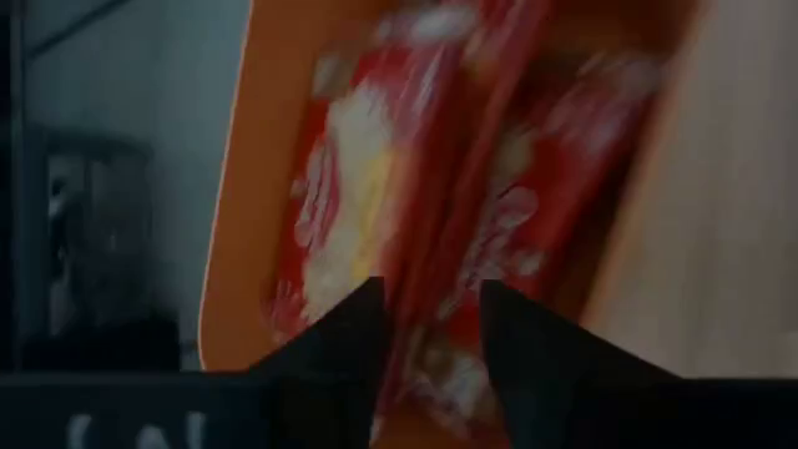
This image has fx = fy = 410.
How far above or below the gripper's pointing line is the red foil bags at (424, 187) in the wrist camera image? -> up: 1.7 centimetres
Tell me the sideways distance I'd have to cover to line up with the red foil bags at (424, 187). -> left: 0.2 centimetres
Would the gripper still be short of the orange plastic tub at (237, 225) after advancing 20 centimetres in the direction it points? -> no
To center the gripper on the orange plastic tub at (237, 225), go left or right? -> left
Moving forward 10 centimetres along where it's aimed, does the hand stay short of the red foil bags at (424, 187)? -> no
